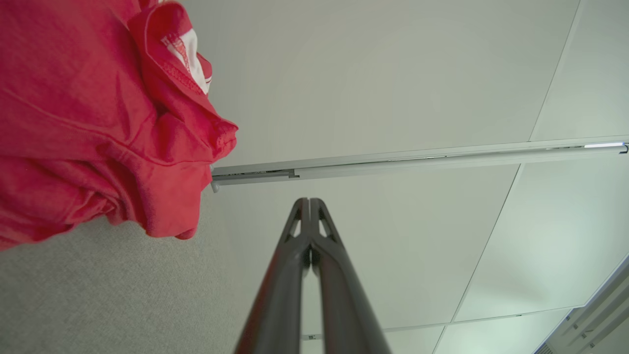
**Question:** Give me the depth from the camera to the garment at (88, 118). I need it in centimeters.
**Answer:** 10.5 centimeters.

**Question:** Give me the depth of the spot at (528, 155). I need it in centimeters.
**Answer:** 67.6 centimeters.

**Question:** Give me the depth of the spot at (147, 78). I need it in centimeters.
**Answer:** 14.0 centimeters.

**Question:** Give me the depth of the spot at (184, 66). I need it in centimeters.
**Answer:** 14.8 centimeters.

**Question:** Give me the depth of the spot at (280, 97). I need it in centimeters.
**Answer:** 65.3 centimeters.

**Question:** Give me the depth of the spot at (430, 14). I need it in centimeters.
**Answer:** 57.8 centimeters.

